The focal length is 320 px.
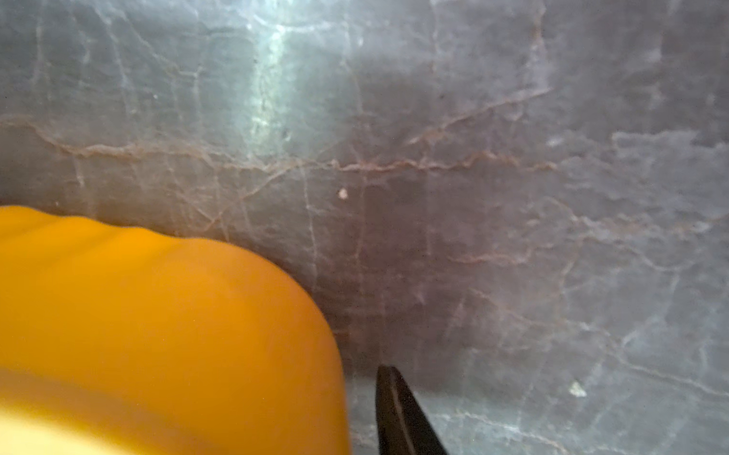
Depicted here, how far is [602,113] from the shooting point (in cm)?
8.7

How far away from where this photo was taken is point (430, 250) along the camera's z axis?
96 mm

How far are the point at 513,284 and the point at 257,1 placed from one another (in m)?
0.10

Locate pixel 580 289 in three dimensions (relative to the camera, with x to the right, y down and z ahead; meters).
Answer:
(0.062, 0.016, 0.102)

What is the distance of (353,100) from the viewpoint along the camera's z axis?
0.08 meters

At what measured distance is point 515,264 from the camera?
0.325ft

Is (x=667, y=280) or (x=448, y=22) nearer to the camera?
(x=448, y=22)

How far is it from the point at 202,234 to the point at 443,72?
7.8 centimetres

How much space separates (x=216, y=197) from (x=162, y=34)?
4.1cm

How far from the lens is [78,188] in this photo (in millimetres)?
84

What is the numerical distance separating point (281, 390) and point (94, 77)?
0.09 m

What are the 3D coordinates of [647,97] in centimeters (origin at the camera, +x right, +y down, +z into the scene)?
(7.0, -3.1, 8.7)

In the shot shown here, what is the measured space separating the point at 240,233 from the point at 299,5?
0.06 m

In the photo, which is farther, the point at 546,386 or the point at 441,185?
the point at 546,386

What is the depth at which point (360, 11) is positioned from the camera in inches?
2.99

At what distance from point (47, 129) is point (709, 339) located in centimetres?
19.9

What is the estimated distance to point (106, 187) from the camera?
85 mm

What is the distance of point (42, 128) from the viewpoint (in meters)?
0.08

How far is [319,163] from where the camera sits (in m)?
0.09

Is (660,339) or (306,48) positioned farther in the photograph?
(660,339)

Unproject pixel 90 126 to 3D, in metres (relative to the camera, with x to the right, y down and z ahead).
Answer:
(-0.075, -0.026, 0.079)
